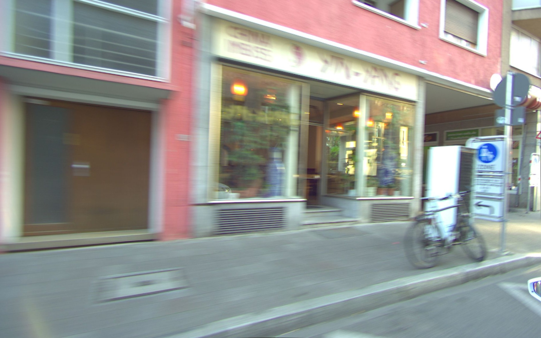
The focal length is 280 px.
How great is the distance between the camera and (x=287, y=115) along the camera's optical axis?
586 cm

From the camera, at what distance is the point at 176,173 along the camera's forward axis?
4.83 meters

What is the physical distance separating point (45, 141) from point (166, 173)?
179cm

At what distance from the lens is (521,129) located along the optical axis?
1130 cm

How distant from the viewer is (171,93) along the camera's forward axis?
476cm

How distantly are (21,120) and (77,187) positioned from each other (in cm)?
119

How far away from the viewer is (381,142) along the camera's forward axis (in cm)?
749

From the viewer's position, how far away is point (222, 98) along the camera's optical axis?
565cm

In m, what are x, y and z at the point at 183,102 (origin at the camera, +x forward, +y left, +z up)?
(4.85, 1.56, 1.15)

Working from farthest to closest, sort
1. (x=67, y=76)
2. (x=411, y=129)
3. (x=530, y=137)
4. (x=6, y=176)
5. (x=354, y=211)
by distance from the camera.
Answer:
1. (x=530, y=137)
2. (x=411, y=129)
3. (x=354, y=211)
4. (x=6, y=176)
5. (x=67, y=76)

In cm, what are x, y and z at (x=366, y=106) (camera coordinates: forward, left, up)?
(838, -285, 188)

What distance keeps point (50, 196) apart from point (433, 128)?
16.0 metres

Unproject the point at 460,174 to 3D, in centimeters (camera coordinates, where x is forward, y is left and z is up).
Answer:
(554, -375, -7)

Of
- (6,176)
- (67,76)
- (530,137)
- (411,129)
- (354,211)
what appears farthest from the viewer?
(530,137)

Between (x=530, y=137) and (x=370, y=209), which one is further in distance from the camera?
(x=530, y=137)

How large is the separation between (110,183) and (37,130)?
124 centimetres

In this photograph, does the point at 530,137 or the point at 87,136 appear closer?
the point at 87,136

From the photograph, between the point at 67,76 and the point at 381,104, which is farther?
the point at 381,104

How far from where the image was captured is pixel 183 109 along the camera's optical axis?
16.0ft

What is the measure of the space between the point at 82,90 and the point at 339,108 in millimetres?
7745

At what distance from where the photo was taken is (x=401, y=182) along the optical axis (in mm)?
7936

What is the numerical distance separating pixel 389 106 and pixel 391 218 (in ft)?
9.37

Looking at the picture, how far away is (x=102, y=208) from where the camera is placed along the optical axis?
4.55 m
